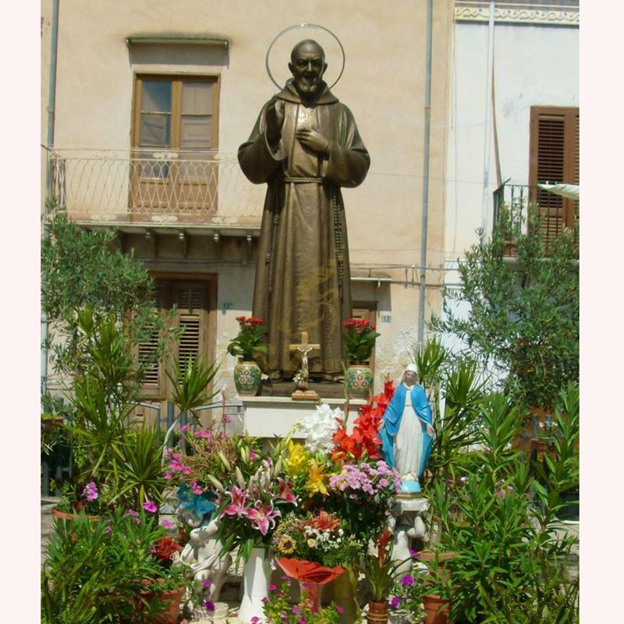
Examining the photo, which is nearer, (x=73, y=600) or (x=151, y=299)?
(x=73, y=600)

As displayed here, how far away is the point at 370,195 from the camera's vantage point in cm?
1512

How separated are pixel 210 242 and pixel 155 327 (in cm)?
357

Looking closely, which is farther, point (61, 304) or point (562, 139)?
point (562, 139)

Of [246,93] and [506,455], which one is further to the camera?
[246,93]

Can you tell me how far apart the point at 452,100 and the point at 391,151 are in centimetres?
122

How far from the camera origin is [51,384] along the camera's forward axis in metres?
14.4

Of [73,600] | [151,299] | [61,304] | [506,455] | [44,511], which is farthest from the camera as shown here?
[151,299]

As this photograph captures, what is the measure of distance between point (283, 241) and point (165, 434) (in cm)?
173

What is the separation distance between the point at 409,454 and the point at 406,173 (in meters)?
9.21

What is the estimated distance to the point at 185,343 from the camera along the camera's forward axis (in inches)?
597

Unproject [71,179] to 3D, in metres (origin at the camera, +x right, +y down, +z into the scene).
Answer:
(-3.73, -2.05, 15.20)

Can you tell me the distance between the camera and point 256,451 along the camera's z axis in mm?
6414

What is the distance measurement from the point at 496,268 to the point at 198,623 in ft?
23.7

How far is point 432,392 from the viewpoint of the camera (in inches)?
410

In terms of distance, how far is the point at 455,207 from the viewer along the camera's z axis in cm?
1505

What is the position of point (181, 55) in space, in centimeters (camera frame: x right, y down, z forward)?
(-204, -399, 1529)

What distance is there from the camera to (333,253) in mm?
7645

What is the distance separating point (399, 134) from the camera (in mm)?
15141

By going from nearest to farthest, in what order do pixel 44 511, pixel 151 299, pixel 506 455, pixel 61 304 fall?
pixel 506 455 → pixel 44 511 → pixel 61 304 → pixel 151 299

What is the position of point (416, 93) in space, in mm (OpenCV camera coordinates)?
(1609, -3369, 15156)

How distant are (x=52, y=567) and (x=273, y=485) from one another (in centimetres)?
137

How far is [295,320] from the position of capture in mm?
7535
